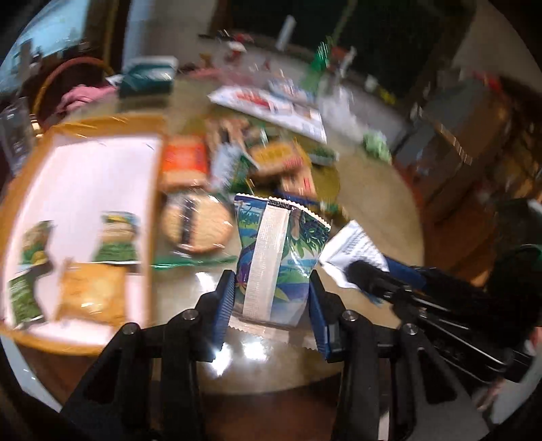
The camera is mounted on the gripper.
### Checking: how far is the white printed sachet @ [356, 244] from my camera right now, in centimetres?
Approx. 16.2 cm

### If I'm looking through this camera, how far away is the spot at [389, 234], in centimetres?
Approx. 38.3 cm

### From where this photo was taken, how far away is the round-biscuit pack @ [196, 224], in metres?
Approx. 0.203 m

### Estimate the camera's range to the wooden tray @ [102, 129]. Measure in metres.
Approx. 0.227 m

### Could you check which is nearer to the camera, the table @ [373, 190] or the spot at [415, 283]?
The spot at [415, 283]

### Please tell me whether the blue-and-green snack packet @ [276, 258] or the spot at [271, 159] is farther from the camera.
The spot at [271, 159]

